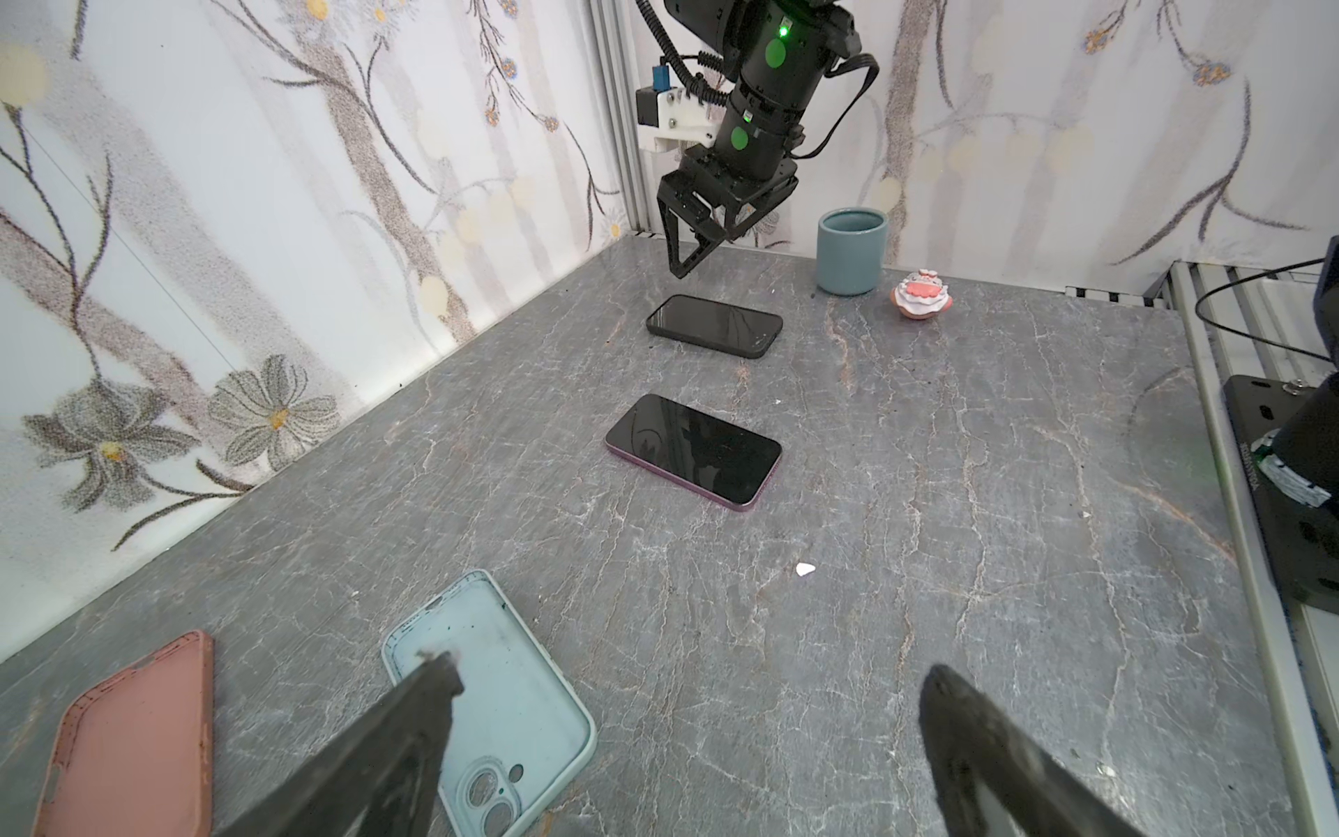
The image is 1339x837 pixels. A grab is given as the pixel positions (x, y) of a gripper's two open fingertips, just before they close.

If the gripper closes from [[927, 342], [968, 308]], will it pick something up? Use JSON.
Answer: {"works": false, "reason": "slips"}

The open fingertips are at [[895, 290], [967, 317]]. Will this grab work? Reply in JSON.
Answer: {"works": true}

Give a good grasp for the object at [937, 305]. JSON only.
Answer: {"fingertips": [[880, 305], [960, 314]]}

